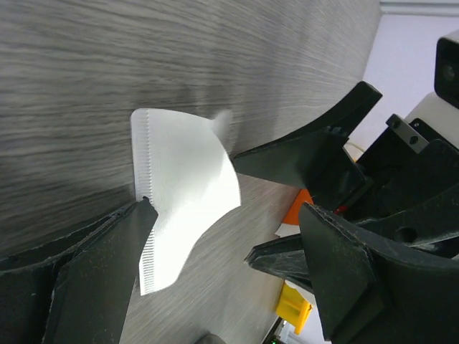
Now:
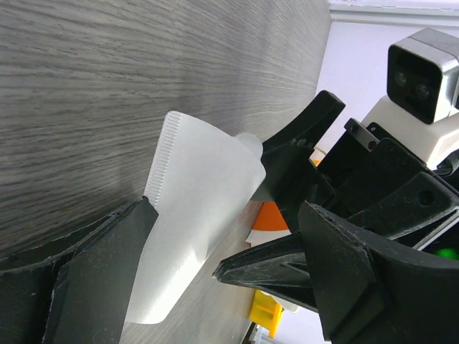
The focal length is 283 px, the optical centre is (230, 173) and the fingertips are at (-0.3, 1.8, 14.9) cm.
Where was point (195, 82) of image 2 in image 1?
[229, 72]
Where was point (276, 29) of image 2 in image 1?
[316, 23]
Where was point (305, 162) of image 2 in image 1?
[338, 150]
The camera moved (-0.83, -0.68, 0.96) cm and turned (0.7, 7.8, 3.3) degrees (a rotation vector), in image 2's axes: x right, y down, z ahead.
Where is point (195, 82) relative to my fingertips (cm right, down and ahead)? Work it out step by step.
Match in image 1: (229, 72)
Lens distortion: small, but the point shifts too little to triangulate reliably
Estimated depth ≈ 17.7 cm
Right of the camera = (x - centre x) × depth / focal length = (195 - 230) × 17.7 / 283 = -2.2 cm
Down from the camera = (y - centre y) × depth / focal length = (82 - 173) × 17.7 / 283 = -5.7 cm
From the fingertips = (right, down, depth) - fingertips = (-2.2, -5.7, 17.7) - (-0.3, 1.8, 14.9) = (-1.9, -7.5, 2.8) cm
Between the fingers? no
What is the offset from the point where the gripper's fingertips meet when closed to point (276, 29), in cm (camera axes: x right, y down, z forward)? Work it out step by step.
Match in image 1: (316, 23)
Lens distortion: small
Without the rotation = (316, 23) rotated by (-0.7, -7.8, -3.3) degrees = (267, 28)
Disparity in x = 267 - 276 = -9 px, too small to triangulate
Estimated depth ≈ 29.7 cm
Right of the camera ≈ 4.9 cm
Down from the camera ≈ -15.3 cm
From the fingertips = (right, down, depth) - fingertips = (4.9, -15.3, 29.7) - (-0.3, 1.8, 14.9) = (5.2, -17.1, 14.8) cm
Between the fingers? no
